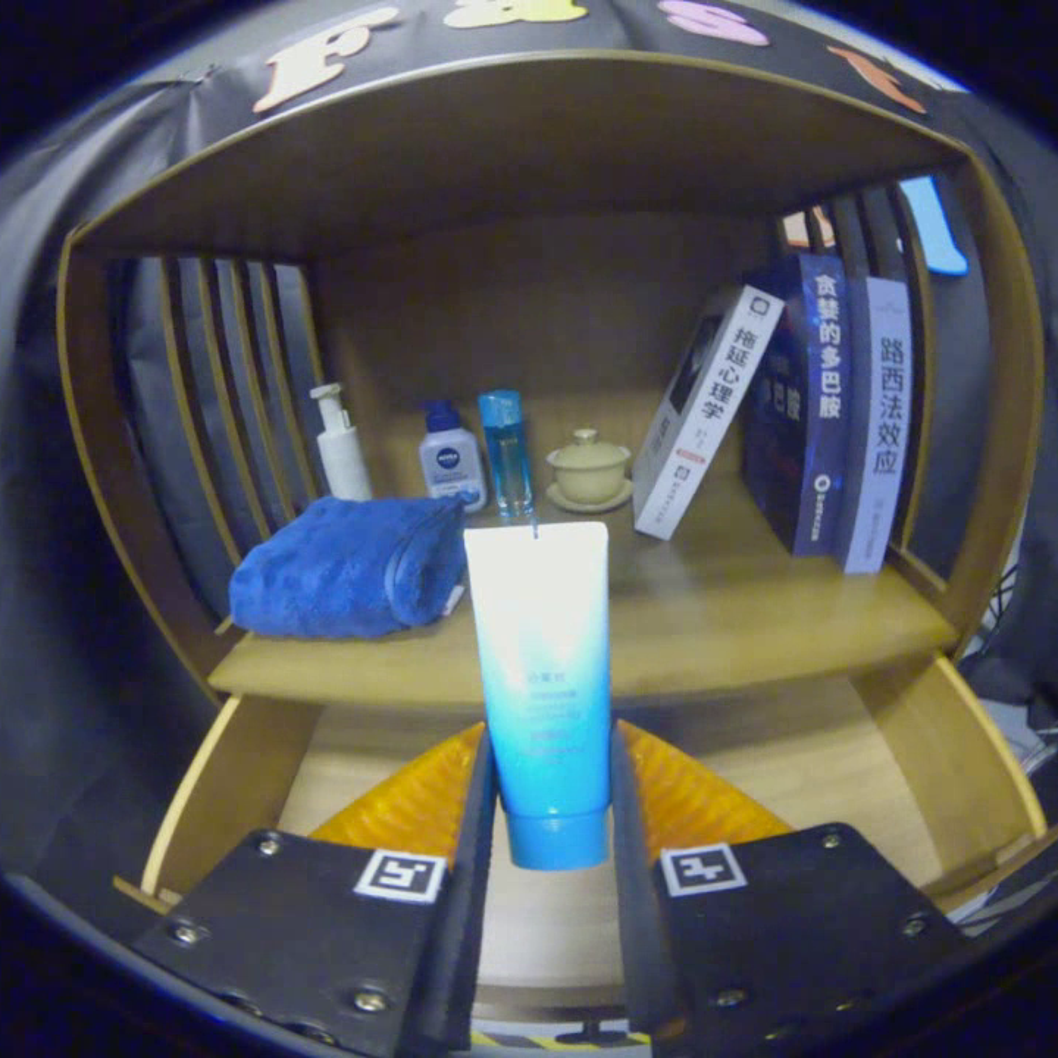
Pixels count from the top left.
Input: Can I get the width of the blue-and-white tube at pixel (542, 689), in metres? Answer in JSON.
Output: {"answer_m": 0.034}
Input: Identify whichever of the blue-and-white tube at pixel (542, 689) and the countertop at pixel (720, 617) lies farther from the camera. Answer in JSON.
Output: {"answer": "countertop"}
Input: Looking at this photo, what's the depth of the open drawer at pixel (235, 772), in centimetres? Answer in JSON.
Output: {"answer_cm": 25.5}
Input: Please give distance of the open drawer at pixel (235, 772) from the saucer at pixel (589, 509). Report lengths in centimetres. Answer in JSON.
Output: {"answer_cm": 40.0}
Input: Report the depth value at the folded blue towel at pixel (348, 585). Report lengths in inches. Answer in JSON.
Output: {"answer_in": 11.8}
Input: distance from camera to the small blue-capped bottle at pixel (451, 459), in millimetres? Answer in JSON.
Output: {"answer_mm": 477}
